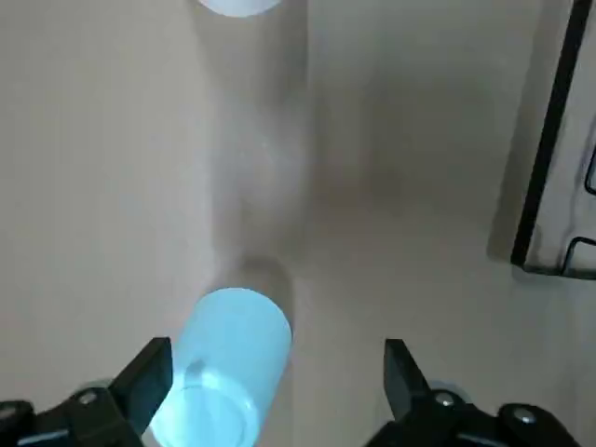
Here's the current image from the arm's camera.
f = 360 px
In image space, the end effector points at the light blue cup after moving down.
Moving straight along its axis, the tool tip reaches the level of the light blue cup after 0.033 m.
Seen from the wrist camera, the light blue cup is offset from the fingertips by 0.028 m to the left.
